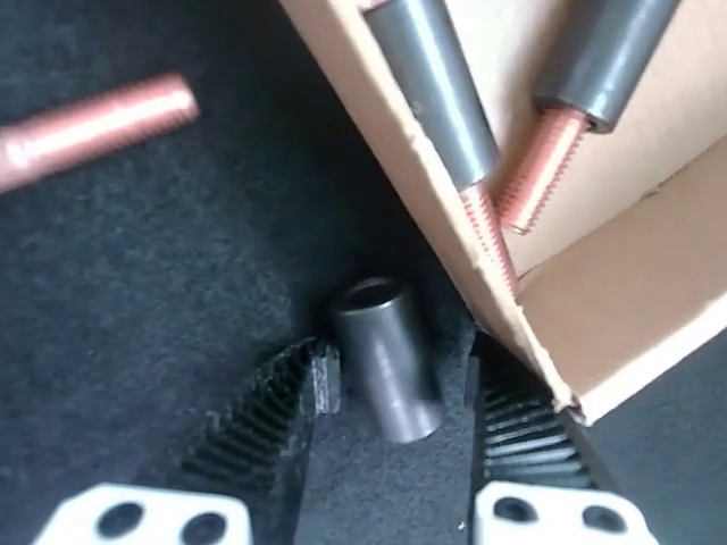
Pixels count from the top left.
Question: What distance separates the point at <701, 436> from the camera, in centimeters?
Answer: 17.7 centimeters

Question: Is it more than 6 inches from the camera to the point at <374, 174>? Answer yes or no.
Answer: no

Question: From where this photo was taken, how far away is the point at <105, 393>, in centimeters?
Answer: 11.9 centimeters

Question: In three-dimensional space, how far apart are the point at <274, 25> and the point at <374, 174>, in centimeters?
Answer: 3.7 centimeters

